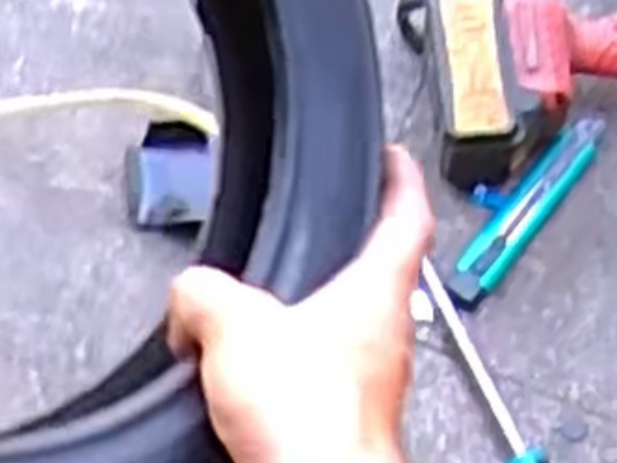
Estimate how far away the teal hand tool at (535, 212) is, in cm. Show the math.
Opposite edges: (596, 116), (454, 300)
True size across the view ≈ 15.3 cm
Size in the image = sqrt((596 - 454)^2 + (300 - 116)^2) = 232 px
Focal length ≈ 1370 px
Distance = focal length * true size / size in the image = 1370 * 15.3 / 232 = 90.3 cm
